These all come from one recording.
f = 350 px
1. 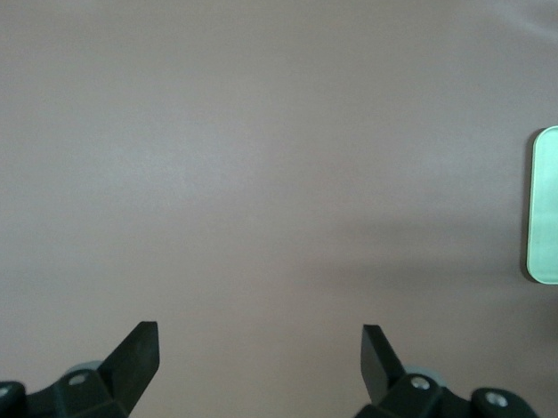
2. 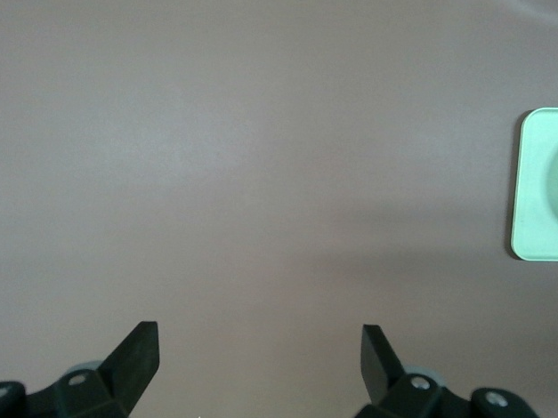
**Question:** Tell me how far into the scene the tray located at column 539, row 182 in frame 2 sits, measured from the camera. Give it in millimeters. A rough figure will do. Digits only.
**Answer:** 596

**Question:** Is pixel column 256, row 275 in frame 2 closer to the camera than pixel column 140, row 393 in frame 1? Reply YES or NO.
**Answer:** NO

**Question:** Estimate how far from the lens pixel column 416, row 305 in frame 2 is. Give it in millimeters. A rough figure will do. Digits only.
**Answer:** 623

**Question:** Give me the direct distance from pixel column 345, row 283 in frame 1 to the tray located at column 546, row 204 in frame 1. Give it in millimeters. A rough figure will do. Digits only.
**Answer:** 363

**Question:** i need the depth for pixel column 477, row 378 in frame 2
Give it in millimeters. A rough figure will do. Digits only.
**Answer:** 631

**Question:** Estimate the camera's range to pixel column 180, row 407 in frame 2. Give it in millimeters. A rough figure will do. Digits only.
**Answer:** 649

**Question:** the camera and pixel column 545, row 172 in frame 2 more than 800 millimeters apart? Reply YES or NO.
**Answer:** NO

